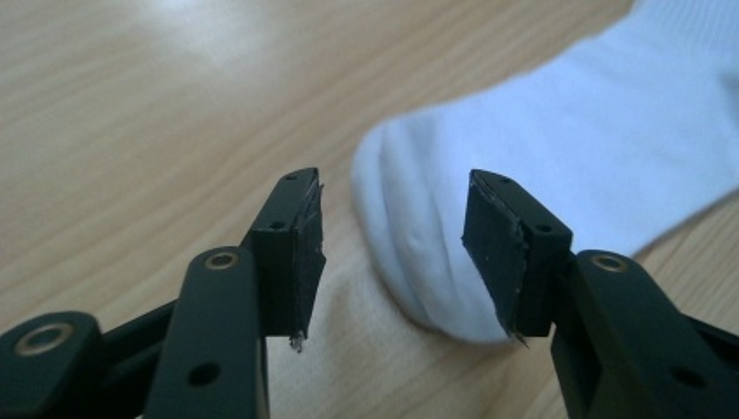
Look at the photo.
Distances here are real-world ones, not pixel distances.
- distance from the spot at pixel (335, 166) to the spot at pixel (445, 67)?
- Approx. 7.4 centimeters
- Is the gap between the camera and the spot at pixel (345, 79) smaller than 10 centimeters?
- No
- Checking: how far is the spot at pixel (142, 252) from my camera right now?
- Approx. 14.3 centimeters
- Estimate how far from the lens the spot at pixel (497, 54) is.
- Approx. 18.2 centimeters
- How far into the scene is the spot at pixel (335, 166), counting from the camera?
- Approx. 15.6 centimeters
